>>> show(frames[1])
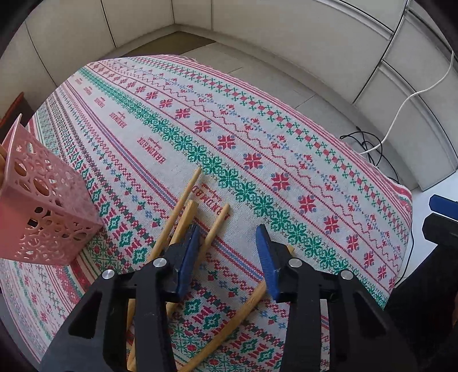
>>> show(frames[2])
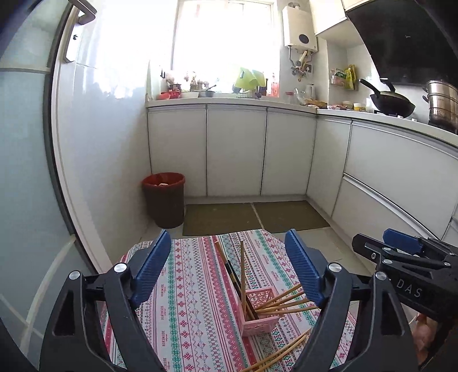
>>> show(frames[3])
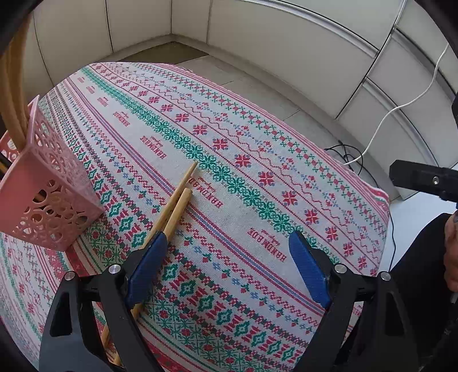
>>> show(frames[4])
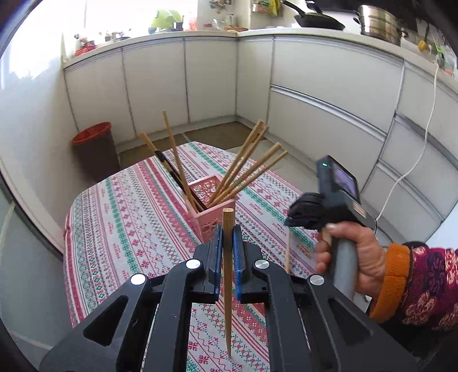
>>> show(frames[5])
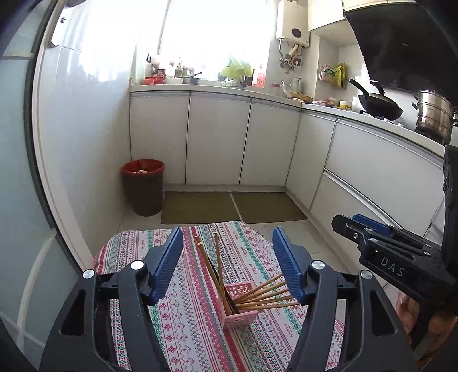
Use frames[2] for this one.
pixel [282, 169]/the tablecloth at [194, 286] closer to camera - The tablecloth at [194, 286].
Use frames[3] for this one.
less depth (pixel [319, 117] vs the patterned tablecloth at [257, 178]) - The patterned tablecloth at [257, 178].
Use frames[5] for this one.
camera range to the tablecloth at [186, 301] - 356 millimetres.
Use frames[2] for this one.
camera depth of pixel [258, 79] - 1247 millimetres.
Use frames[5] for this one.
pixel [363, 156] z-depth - 663 millimetres.
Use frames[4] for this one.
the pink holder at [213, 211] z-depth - 264 millimetres.
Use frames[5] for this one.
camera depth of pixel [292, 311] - 344 millimetres.
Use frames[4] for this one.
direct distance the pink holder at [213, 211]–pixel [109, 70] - 1099 millimetres.
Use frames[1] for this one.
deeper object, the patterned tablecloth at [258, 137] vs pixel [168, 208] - The patterned tablecloth at [258, 137].
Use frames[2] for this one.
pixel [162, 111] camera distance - 1022 millimetres.
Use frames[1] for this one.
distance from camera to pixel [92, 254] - 110 millimetres.
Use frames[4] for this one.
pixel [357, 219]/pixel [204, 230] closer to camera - Pixel [357, 219].
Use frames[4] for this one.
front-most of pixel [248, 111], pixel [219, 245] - Pixel [219, 245].
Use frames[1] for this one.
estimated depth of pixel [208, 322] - 98 millimetres.
